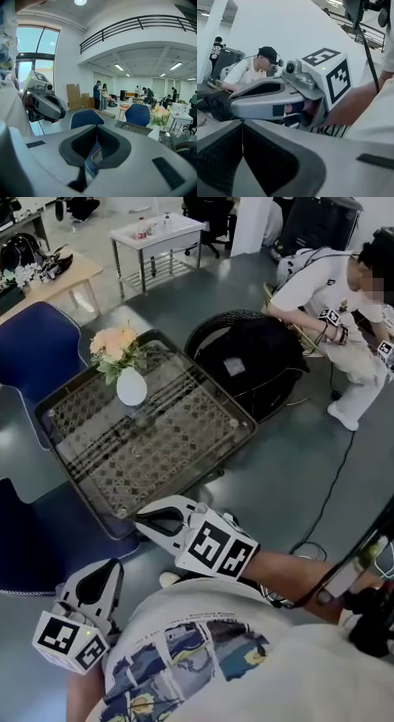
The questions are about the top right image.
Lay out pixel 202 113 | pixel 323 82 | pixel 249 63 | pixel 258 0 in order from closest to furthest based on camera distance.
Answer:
pixel 323 82
pixel 202 113
pixel 249 63
pixel 258 0

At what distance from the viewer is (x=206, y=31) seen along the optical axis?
2108mm

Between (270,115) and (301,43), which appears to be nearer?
(270,115)

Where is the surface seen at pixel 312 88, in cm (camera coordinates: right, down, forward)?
(2.4, -1.4, 19.7)

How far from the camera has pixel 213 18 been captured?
6.775 ft

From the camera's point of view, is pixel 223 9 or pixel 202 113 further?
pixel 223 9

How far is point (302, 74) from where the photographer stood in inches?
8.32

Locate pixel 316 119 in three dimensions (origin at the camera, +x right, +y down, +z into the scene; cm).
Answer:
(3.0, 3.0, 20.4)

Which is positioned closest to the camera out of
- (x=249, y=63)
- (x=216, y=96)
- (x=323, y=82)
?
(x=323, y=82)

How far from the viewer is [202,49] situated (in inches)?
86.61

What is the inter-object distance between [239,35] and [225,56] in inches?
37.43

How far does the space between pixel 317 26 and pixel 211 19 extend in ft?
9.357

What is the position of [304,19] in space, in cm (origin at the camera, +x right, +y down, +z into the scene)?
(39.7, -208.4, 325.9)

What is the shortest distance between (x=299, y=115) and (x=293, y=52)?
3.440 m

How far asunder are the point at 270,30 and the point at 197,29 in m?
3.401

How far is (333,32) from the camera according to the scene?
3495mm

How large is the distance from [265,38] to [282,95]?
347.7 cm

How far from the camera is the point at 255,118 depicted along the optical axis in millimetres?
175

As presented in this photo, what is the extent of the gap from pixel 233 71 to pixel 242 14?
2850mm

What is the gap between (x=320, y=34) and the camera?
3432 mm

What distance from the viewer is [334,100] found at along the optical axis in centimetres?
20.7

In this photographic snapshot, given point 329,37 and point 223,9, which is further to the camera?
point 329,37

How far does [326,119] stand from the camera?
9.08 inches
